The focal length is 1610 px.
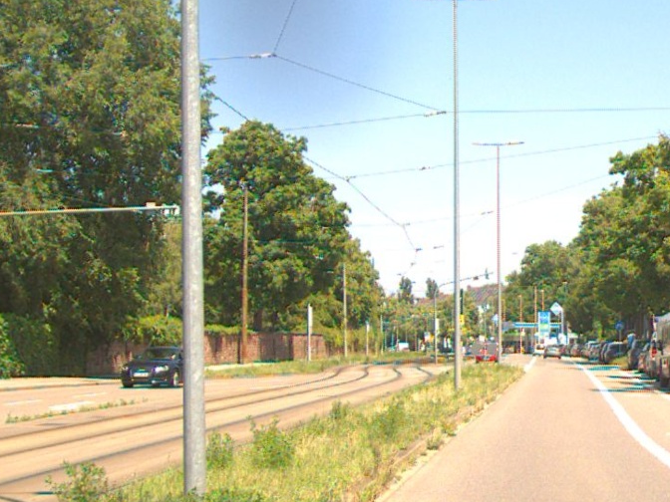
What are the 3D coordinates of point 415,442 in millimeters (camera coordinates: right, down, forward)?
(1075, 2455, 21657)

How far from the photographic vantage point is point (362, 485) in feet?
51.1

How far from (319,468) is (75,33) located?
160 feet

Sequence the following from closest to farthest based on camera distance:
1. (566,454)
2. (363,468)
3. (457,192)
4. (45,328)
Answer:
1. (363,468)
2. (566,454)
3. (457,192)
4. (45,328)

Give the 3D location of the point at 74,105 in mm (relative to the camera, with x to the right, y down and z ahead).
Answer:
(-9331, -5020, 60942)

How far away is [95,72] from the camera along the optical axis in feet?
197

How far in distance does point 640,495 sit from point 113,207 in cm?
5358

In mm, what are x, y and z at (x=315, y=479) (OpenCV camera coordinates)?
(-177, 2055, 15307)

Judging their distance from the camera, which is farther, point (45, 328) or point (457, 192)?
point (45, 328)

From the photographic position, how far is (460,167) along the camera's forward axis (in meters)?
42.5

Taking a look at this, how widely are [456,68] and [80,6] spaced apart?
956 inches

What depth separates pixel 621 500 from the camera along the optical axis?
15200 mm

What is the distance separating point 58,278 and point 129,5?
405 inches

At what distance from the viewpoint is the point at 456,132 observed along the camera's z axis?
42.4 meters

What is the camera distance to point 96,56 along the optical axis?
60477mm

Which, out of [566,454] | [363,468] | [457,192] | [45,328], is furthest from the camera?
[45,328]

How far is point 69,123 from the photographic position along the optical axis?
60662 mm

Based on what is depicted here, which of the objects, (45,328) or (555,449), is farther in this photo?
(45,328)

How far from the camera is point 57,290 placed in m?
65.3

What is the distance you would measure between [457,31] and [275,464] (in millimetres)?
27338

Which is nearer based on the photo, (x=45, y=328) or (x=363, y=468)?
(x=363, y=468)

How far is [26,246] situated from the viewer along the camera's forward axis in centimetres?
5996

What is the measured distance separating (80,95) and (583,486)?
47921 mm
